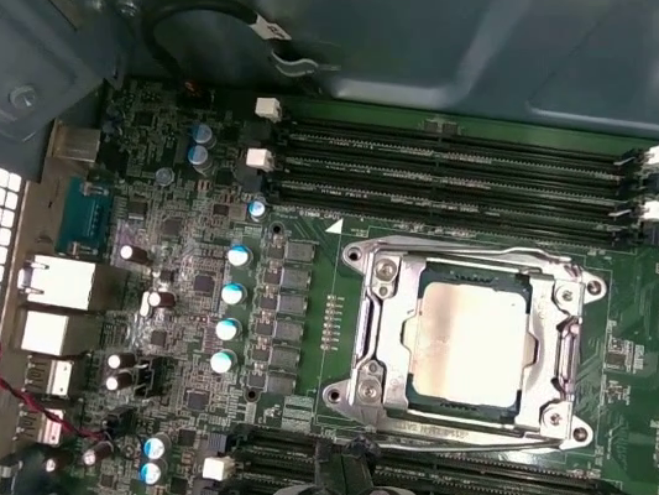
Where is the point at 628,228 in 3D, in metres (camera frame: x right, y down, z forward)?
(0.113, -0.007, 0.189)

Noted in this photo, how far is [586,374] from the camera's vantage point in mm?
192

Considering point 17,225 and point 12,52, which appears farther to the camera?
point 17,225

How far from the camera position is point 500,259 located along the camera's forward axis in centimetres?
19.4

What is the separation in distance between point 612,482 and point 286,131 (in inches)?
7.23

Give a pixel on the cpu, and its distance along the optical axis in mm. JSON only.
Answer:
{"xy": [467, 337], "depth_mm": 186}

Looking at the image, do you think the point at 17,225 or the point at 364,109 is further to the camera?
the point at 364,109

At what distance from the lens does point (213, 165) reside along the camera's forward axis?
8.02 inches

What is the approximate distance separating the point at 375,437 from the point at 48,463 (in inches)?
4.90

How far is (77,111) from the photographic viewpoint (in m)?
0.188

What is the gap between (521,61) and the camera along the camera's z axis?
0.166 metres

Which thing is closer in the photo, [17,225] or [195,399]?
[17,225]

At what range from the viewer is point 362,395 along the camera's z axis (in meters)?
0.185

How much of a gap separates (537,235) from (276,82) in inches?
4.78

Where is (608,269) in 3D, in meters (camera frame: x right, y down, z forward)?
(0.111, 0.009, 0.197)

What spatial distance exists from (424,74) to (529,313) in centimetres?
9.9

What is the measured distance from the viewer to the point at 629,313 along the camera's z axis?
195 mm

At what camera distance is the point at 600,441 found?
0.188 meters
